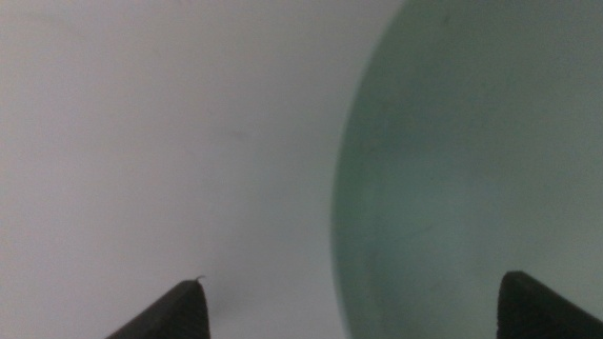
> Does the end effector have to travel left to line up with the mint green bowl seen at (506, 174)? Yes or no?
No
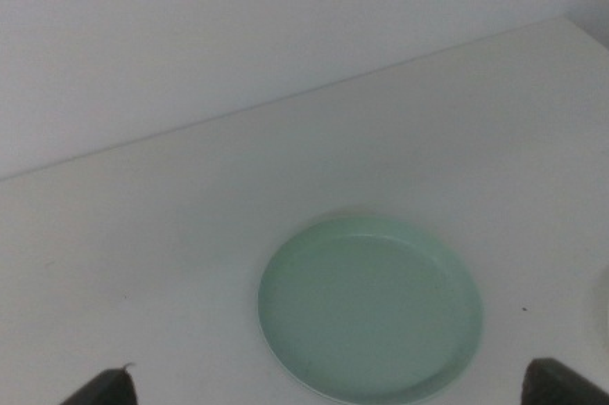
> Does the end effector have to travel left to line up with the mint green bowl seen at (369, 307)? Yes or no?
No
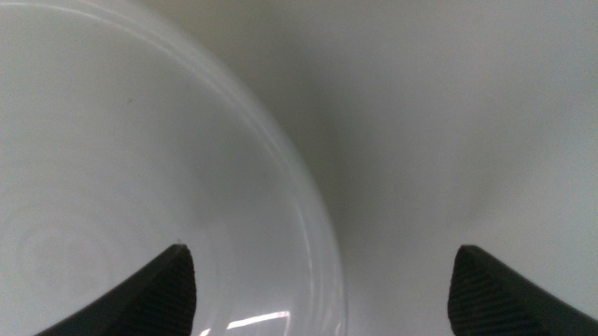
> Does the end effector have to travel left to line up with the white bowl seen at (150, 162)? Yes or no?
Yes
